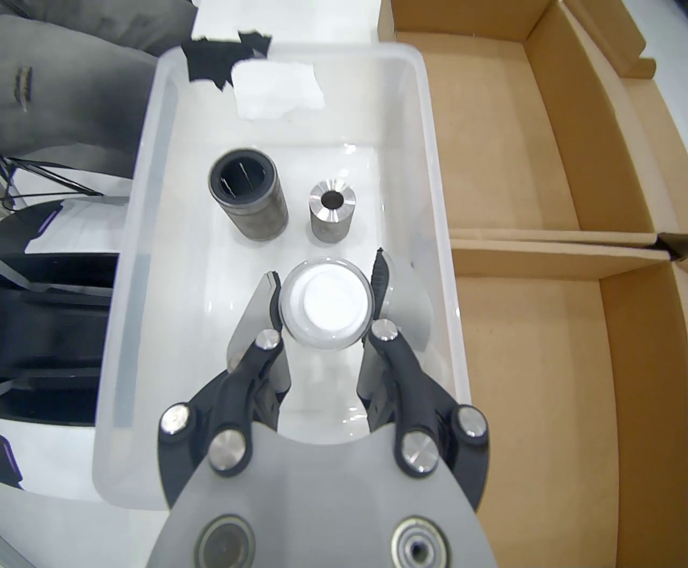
Operator: How wide is the silver metal cylinder at (244, 182) from the gripper's point of view? Tell me briefly.
Robot: Somewhere near 49 millimeters.
Operator: Roughly how long would you say the silver metal cylinder at (244, 182) is? Answer in a sentence.
Robot: I'd guess 77 millimeters.
